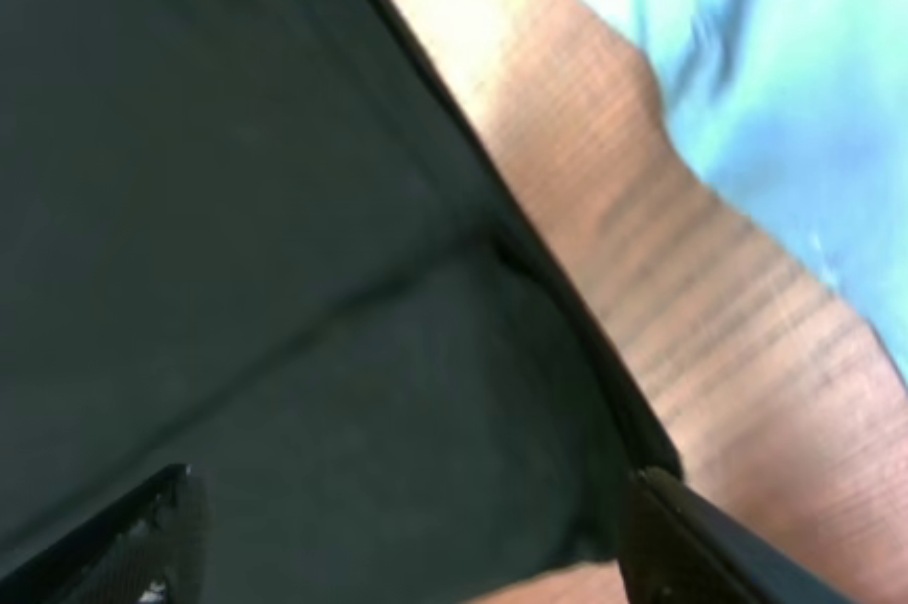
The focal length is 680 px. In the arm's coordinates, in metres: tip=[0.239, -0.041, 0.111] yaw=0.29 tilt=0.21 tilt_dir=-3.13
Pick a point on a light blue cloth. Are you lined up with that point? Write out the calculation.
Light blue cloth: pixel (850, 15)
Where the gripper would land: (494, 222)
Error right in the picture ≈ 0.086 m
Error up in the picture ≈ 0.061 m
Picture right, in the arm's axes = (cos(yaw), sin(yaw)) = (cos(0.29), sin(0.29)) = (0.958, 0.286)
Picture up, in the arm's axes = (-sin(yaw), cos(yaw)) = (-0.286, 0.958)
Move = error right × picture right + error up × picture up = 0.086 × (0.958, 0.286) + 0.061 × (-0.286, 0.958) = (0.065, 0.083) m
Target = tip + move = (0.239, -0.041) + (0.065, 0.083) = (0.304, 0.042) m
Length of the move = √(0.065² + 0.083²) = 0.105 m
Lined up (within 0.02 m)? 0.105 ≥ 0.02, so no
